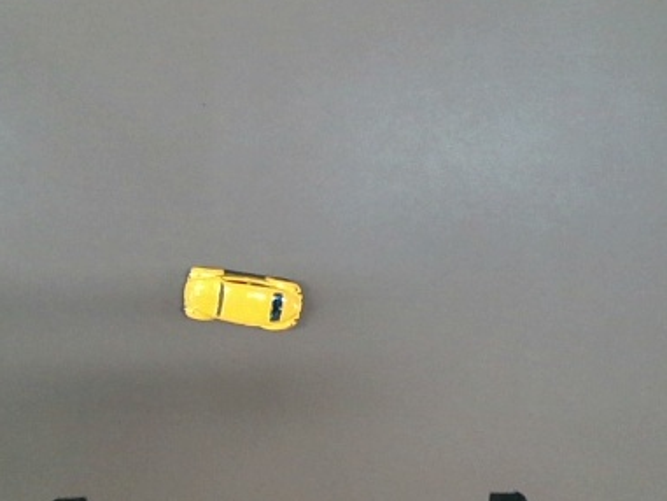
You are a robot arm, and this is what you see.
<question>From this vantage point, how far off is the spot at pixel (130, 170)? Answer in centimetres. Tell me briefly.</question>
<answer>Maybe 61.5 cm.</answer>
<question>Camera-to-spot at pixel (660, 433) range? Answer in centimetres. Tell me briefly.</question>
<answer>Depth: 61.4 cm.</answer>
<question>depth of the spot at pixel (294, 398)
Answer in centimetres. Tell me briefly.</question>
<answer>Roughly 62.4 cm.</answer>
<question>How far does the spot at pixel (596, 216) lie from the point of view of this shot? Answer in centimetres. Tell me briefly.</question>
<answer>It's 60.4 cm away.</answer>
<question>Between the spot at pixel (130, 170) and the spot at pixel (660, 433), how far is it? Answer in centimetres. Tell me briefly.</question>
<answer>Best guess: 54.0 cm.</answer>
<question>From where this photo was taken, how far away is the spot at pixel (562, 253)? Answer in centimetres. Tell me briefly.</question>
<answer>I'd estimate 60.7 cm.</answer>
